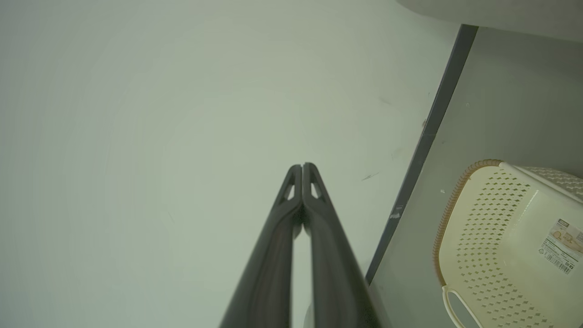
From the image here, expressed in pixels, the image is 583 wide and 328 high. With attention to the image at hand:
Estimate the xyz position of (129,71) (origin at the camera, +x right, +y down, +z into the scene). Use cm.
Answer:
(-32.5, -18.4, 44.1)

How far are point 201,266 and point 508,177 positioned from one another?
37.05 inches

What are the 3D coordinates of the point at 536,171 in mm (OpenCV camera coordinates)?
(332, 10, 295)

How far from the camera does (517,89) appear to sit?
41.1cm

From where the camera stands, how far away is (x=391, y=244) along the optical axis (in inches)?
36.27

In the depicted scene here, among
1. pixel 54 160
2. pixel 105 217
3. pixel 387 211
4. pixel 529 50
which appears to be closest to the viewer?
pixel 529 50

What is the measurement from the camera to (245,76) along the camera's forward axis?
0.482 m

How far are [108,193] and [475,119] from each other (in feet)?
3.093

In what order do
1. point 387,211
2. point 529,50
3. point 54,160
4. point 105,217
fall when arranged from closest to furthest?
1. point 529,50
2. point 54,160
3. point 105,217
4. point 387,211

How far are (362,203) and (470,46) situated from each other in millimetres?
518

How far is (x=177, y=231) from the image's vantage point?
28.77 inches

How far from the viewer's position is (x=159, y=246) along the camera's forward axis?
30.04 inches

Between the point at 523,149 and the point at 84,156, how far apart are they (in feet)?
3.093

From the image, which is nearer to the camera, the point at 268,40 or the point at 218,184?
the point at 268,40

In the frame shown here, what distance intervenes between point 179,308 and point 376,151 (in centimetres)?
114.0

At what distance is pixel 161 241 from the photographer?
0.750 meters

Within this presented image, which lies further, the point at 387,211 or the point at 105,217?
the point at 387,211

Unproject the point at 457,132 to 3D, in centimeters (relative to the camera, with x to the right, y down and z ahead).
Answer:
(41.4, -7.9, 56.0)

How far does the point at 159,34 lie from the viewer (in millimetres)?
413

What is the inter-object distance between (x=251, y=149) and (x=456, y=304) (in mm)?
678

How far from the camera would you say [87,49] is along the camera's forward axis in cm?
40.6

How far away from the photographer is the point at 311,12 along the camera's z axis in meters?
0.426

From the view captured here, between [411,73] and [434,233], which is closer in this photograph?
[411,73]
